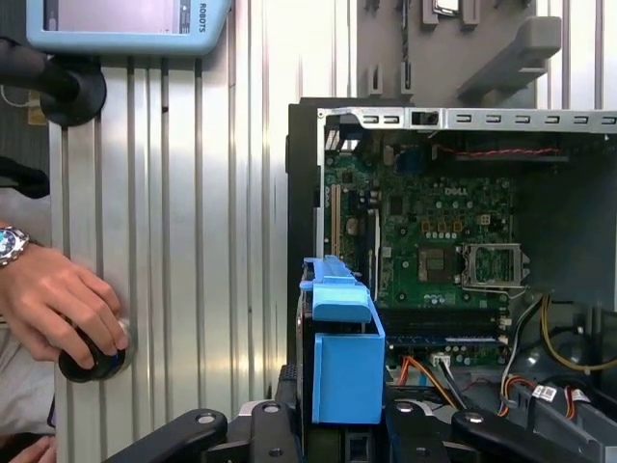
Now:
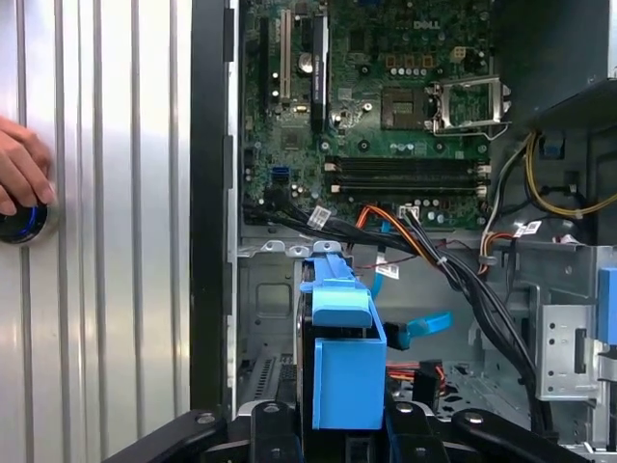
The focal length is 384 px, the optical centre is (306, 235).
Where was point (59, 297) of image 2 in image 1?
[131, 421]
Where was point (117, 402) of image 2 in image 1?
out of view
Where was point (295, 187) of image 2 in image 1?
hidden
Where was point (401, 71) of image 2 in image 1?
[435, 235]
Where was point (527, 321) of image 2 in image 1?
hidden
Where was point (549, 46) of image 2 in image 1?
[565, 248]
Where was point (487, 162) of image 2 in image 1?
[507, 313]
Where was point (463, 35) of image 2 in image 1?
[487, 200]
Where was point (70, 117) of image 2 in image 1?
[141, 264]
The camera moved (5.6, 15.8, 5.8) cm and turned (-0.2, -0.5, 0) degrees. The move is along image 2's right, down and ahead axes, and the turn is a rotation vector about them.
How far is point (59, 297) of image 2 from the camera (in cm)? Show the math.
Same point in image 1: (131, 421)
Lens distortion: small
Corrected for the turn = (131, 421) rotated by (0.2, 0.5, 0) degrees = (135, 419)
Shift in y = 419 - 297 = 122 px
Pixels from centre = 419 - 235 = 184 px
Depth = (focal length × move down - pixels from centre × move ahead) / shift = (384 × 15.8 - 184 × 5.8) / 122 = (6067.2 - 1067.2) / 122 = 5000 / 122 = 41.0 cm
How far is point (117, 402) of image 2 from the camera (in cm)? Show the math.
Same point in image 1: out of view, so can't triangulate
Estimated depth ≈ 40.4 cm
